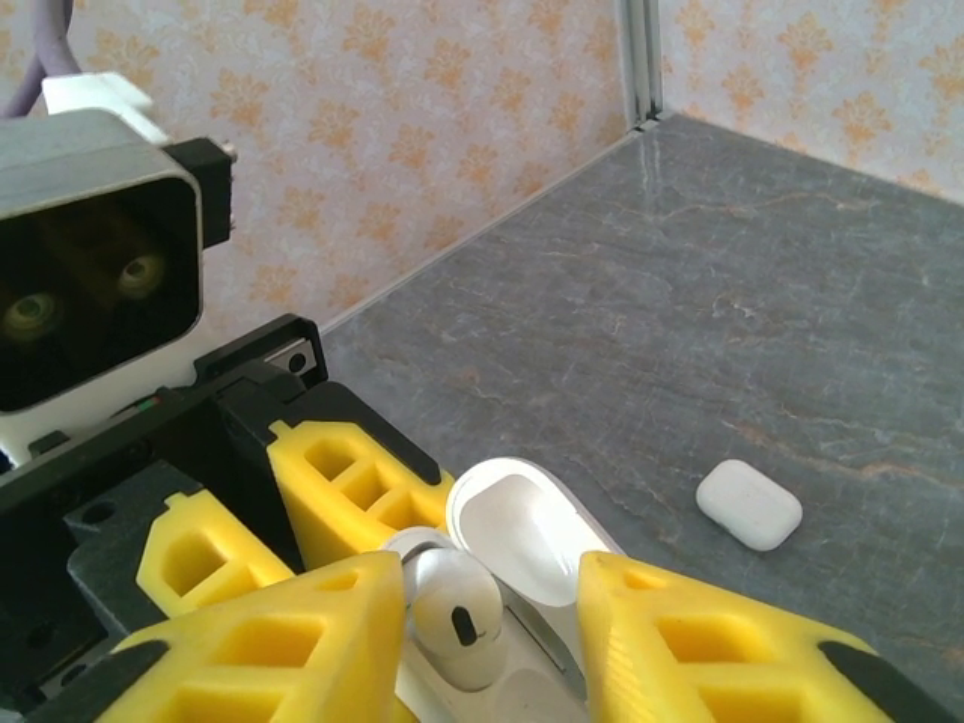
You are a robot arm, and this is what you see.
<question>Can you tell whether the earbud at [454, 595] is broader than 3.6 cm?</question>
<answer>No.</answer>
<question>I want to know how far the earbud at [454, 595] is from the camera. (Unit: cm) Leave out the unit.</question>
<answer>9.2</answer>
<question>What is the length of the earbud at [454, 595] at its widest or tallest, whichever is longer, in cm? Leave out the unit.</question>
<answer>2.2</answer>
